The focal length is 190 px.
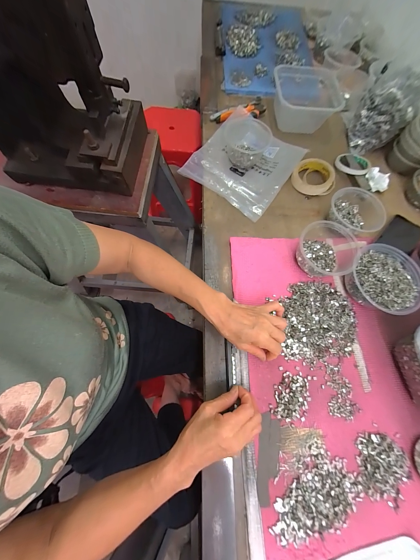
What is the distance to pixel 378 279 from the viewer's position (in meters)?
0.353

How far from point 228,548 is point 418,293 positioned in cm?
51.4

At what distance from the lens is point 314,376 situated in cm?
34.9

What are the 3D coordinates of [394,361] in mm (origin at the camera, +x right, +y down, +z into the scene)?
(352, 156, 365)

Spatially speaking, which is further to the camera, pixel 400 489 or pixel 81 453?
pixel 81 453

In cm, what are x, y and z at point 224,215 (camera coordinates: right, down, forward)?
(3.5, -15.3, 46.3)

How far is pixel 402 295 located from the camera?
346 millimetres

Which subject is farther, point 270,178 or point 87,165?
point 270,178

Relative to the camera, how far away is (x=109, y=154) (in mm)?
425

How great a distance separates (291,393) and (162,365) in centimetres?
36.0

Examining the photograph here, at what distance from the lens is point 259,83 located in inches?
23.30

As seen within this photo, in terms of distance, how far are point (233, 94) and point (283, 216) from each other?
426mm

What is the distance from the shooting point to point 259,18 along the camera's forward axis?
658 mm

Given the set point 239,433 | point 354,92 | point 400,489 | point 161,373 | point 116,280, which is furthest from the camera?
point 116,280

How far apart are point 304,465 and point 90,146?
0.709m

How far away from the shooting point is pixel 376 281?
0.352 metres

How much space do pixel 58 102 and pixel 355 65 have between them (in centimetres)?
80.7

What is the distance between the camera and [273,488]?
296 mm

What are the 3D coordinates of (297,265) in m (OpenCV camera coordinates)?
(0.189, -0.032, 0.419)

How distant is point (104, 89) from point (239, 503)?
766 mm

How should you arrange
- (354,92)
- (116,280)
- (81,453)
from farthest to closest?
(116,280) → (354,92) → (81,453)

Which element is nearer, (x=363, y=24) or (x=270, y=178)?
(x=270, y=178)

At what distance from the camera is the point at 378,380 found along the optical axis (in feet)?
1.159
